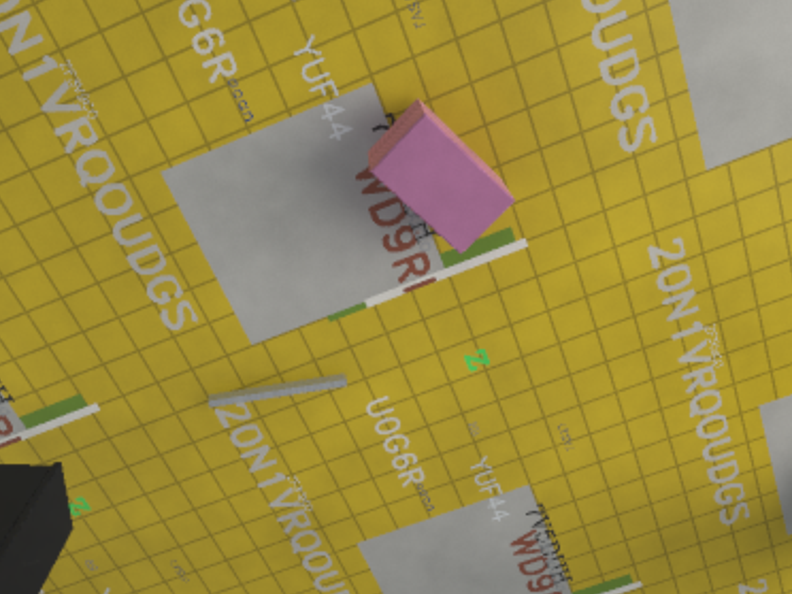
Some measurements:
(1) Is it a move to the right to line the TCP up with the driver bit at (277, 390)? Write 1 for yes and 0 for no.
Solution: 0
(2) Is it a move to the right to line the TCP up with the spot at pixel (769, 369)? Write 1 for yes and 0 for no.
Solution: 1
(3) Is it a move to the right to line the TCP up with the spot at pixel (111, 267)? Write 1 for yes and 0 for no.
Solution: 0
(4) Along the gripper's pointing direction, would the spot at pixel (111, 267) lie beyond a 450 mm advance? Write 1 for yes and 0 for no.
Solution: 0
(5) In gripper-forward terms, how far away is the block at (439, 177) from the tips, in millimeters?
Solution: Close to 265 mm.
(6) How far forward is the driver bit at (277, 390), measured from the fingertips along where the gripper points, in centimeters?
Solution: 29.3 cm.
